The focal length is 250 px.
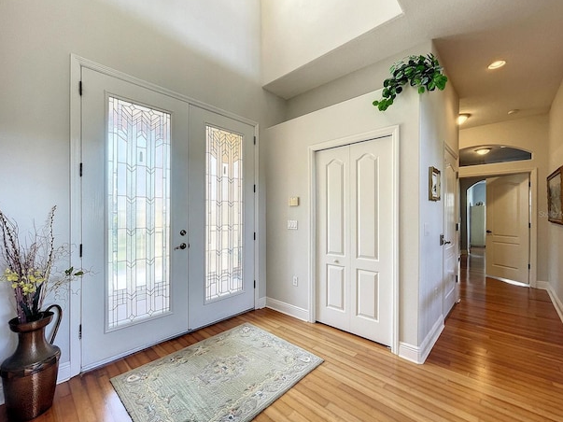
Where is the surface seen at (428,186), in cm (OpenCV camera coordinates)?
(141, -24, 249)

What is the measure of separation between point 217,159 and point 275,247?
1.41 metres

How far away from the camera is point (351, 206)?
275 cm

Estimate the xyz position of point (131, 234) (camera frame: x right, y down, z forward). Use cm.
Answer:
(-140, 22, 231)

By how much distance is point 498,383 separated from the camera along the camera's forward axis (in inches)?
77.8

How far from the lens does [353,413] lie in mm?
1669

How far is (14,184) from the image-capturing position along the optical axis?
177cm

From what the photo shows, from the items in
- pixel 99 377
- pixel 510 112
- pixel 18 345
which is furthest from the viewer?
pixel 510 112

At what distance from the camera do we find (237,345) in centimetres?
249

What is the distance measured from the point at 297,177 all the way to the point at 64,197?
2.31m

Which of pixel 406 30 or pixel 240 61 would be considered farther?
pixel 240 61

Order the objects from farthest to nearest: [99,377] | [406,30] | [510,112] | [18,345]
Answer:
1. [510,112]
2. [406,30]
3. [99,377]
4. [18,345]

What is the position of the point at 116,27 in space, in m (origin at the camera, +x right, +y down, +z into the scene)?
(-1.51, -1.67, 2.28)

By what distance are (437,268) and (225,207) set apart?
8.21 feet

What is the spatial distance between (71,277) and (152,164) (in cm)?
117

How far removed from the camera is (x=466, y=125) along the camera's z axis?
5147mm

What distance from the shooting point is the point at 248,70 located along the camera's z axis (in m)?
3.44

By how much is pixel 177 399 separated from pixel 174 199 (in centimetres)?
172

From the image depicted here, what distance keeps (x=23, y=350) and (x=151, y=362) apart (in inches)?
35.7

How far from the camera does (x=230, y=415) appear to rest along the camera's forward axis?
1629mm

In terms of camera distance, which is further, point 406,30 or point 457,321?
point 457,321

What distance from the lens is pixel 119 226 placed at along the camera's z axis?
2.24 m

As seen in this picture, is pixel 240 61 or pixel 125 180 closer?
pixel 125 180
